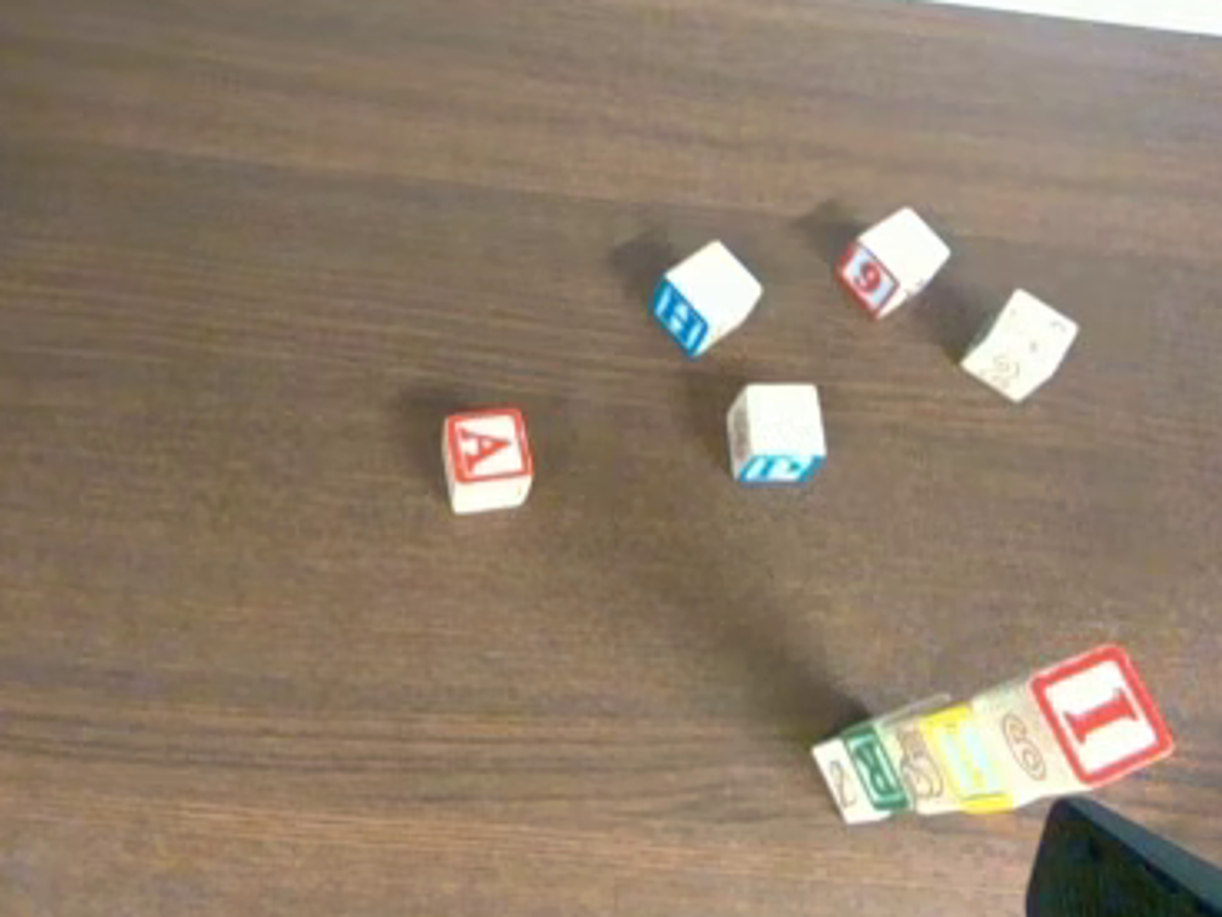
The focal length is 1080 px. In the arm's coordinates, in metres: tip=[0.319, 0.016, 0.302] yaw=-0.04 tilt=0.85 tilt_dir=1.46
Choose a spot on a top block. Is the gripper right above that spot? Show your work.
Top block: pixel (712, 287)
Going straight down, the gripper lands at: (431, 913)
Gap right in the picture ≈ 0.108 m
Gap up in the picture ≈ 0.245 m
Picture right, in the arm's axes = (cos(yaw), sin(yaw)) = (cos(-0.04), sin(-0.04)) = (0.999, -0.040)
Picture up, in the arm's axes = (-sin(yaw), cos(yaw)) = (0.040, 0.999)
Move = gap right * picture right + gap up * picture up = 0.108 * (0.999, -0.040) + 0.245 * (0.040, 0.999) = (0.118, 0.240) m
New position = tip + move = (0.319, 0.016) + (0.118, 0.240) = (0.437, 0.256) m
Distance to move = sqrt(0.118^2 + 0.240^2) = 0.267 m
Lined up (within 0.02 m)? 0.267 >= 0.02, so no
